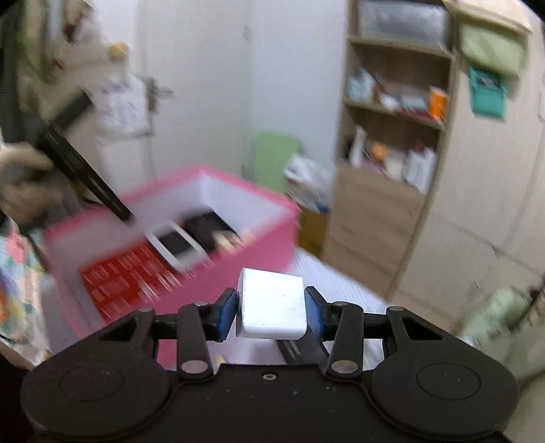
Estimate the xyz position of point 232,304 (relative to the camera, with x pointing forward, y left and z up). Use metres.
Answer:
(0.117, 0.018, -0.032)

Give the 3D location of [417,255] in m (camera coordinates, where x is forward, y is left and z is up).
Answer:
(0.979, -0.642, -0.082)

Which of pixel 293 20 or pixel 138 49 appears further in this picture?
pixel 293 20

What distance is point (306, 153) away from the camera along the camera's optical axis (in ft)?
5.12

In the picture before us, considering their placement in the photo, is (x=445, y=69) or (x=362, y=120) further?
(x=362, y=120)

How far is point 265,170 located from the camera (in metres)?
1.79

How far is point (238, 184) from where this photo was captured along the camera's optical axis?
0.38 m

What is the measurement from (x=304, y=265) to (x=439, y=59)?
3.230ft

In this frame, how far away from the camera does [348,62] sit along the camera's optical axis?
877 millimetres

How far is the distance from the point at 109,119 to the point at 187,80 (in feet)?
1.65

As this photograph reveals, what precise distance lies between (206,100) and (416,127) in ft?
3.88

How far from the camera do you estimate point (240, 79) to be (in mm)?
1459

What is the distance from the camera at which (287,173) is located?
1400 millimetres

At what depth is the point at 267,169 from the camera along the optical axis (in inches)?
69.52

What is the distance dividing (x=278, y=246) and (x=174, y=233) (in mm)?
181

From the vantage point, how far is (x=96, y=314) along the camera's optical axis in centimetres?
25.9

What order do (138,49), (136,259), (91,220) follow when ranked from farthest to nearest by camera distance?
(138,49), (136,259), (91,220)

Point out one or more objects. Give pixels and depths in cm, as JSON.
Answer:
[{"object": "white cube charger", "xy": [271, 305], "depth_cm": 12.1}, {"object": "pink box", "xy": [266, 245], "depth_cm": 28.4}]
